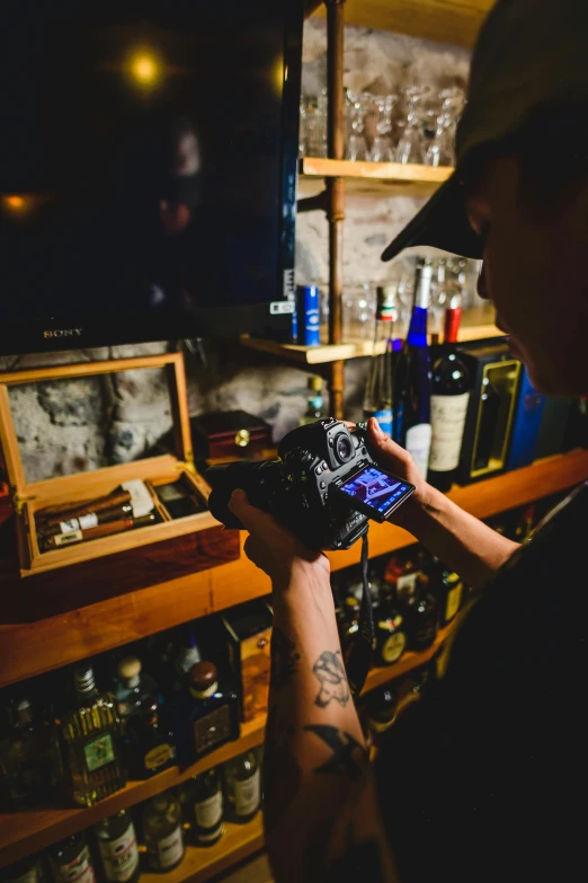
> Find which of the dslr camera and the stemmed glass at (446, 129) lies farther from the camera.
stemmed glass
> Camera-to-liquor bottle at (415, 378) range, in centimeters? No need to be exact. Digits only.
117
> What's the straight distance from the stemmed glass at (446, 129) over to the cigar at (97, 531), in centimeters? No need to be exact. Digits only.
97
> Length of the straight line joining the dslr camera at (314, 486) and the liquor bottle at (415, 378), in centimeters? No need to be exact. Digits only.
60
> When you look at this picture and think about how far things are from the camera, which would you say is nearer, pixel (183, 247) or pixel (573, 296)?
pixel (573, 296)
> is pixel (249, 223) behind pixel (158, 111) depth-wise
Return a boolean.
true
